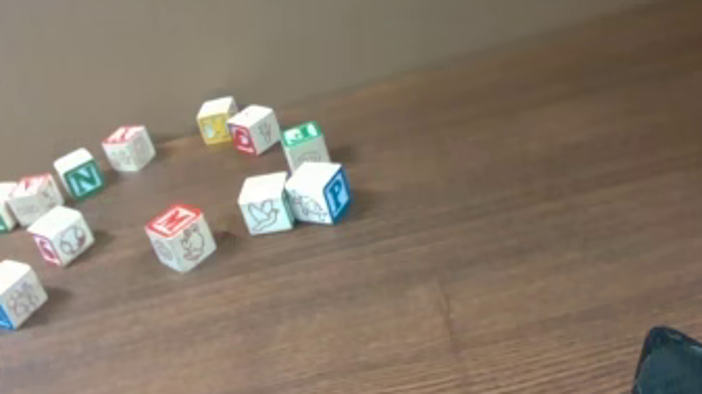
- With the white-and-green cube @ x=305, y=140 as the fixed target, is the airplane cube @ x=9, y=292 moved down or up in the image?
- up
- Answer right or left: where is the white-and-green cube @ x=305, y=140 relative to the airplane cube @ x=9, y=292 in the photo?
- right
